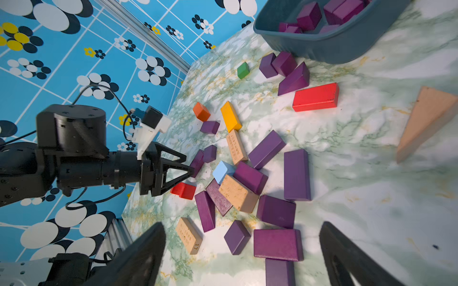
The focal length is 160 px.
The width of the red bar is 32 millimeters.
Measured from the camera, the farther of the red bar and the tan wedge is the red bar.
